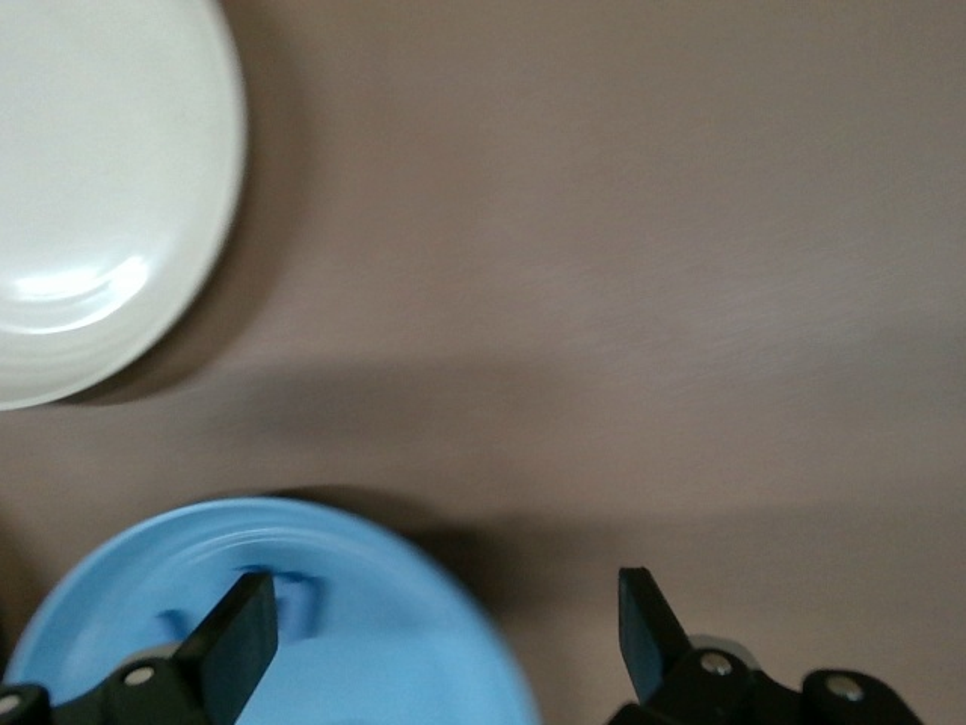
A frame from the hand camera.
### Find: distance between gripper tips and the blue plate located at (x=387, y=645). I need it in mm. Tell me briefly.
Around 78 millimetres to the blue plate.

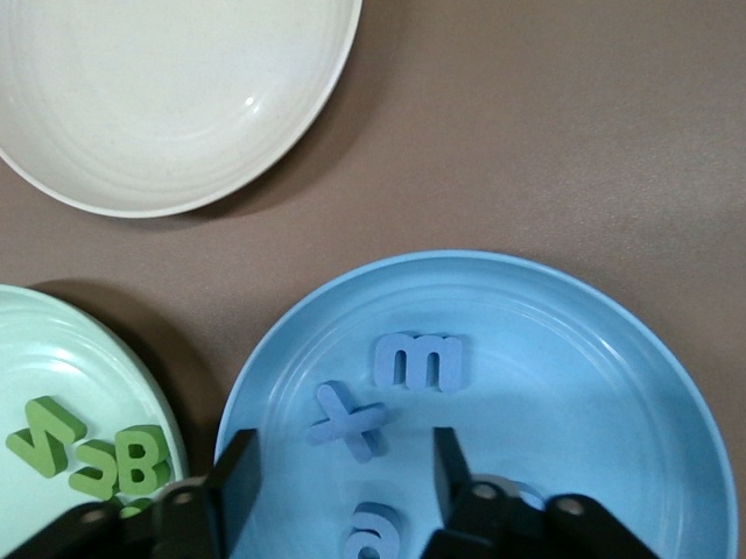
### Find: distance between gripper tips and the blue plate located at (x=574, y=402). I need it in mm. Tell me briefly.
Around 96 millimetres to the blue plate located at (x=574, y=402).

